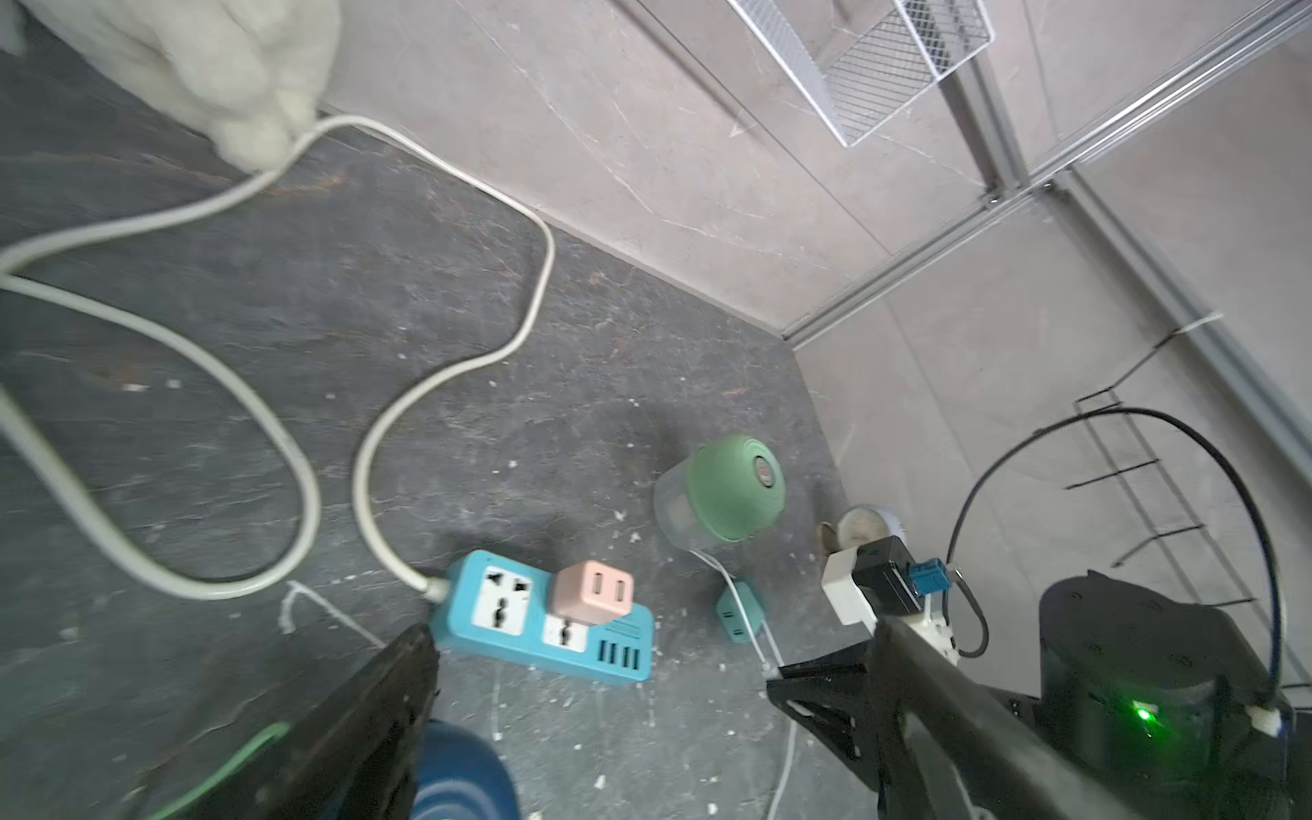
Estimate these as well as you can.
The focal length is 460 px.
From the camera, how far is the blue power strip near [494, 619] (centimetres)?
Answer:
28.5 cm
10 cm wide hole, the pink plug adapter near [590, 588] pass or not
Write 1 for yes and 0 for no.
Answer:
1
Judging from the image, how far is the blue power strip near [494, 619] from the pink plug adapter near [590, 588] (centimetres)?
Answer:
6.1 cm
